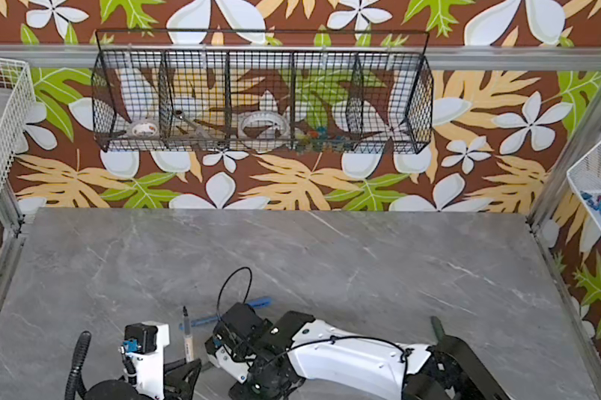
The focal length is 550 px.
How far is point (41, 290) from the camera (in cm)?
111.6
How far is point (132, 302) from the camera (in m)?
1.095
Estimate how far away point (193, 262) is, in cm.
115.5
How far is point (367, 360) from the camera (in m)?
0.604
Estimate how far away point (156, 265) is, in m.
1.152
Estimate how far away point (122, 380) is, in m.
0.580
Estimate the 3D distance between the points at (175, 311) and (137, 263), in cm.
15.6
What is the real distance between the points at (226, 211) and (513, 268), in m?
0.629
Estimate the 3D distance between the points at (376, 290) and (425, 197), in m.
0.275
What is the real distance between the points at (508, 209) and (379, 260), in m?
0.361
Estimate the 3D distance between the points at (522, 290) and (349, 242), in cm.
35.8
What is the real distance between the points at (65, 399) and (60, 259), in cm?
67.7
